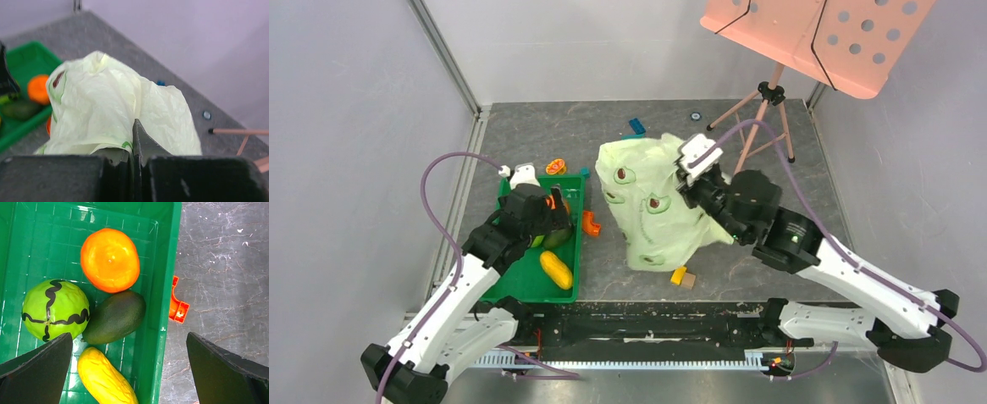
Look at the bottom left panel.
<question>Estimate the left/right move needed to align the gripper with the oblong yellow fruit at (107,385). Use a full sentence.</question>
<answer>The lateral offset of the oblong yellow fruit at (107,385) from the gripper fingertips is 30 millimeters to the left.</answer>
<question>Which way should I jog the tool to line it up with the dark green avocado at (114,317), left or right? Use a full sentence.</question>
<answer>For alignment with the dark green avocado at (114,317), the direction of travel is left.</answer>
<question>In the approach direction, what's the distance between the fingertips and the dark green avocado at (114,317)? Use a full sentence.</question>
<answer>To be level with the dark green avocado at (114,317), the gripper must still advance 76 millimeters.</answer>
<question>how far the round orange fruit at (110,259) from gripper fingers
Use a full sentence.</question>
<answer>Distance from the claw tips to the round orange fruit at (110,259) is estimated at 135 millimeters.</answer>
